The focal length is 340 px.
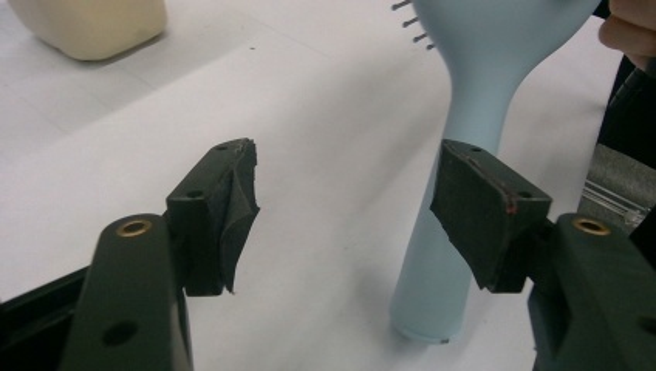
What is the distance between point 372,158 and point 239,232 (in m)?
0.141

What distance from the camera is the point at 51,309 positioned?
0.208 ft

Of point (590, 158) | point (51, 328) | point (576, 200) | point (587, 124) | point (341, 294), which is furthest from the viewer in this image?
point (587, 124)

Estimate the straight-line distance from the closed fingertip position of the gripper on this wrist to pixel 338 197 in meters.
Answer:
0.090

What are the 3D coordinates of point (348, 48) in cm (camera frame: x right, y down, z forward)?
(1.8, -12.0, 29.2)

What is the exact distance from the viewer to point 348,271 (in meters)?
0.170

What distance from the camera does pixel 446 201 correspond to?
99 mm

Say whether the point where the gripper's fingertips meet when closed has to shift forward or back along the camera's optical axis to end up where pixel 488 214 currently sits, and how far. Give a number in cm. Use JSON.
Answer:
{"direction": "back", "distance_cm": 2.7}

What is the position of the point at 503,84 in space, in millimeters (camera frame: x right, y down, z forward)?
(59, -34, 113)

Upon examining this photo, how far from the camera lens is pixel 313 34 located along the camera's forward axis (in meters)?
0.299

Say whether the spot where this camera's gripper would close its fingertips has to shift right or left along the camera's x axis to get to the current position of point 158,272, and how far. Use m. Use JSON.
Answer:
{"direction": "left", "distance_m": 0.035}

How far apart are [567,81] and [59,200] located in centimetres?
39.6

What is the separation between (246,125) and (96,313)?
0.183 meters

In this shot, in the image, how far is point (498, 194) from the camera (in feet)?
0.252

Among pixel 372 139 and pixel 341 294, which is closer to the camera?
pixel 341 294

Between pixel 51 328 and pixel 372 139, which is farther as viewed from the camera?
pixel 372 139

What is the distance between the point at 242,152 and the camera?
9.9 cm

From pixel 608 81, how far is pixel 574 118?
86 millimetres

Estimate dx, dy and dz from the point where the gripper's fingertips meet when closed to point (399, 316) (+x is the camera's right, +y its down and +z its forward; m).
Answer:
(0.025, 0.059, 0.032)

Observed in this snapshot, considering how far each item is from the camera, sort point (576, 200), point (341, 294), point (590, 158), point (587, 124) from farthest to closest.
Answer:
point (587, 124), point (590, 158), point (576, 200), point (341, 294)

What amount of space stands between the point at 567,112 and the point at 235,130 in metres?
0.265

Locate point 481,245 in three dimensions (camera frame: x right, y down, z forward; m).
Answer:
(0.039, 0.015, 0.084)

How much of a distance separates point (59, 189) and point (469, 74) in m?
0.208

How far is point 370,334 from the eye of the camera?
0.499 feet

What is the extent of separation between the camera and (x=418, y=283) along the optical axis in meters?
0.132

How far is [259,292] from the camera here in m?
0.158
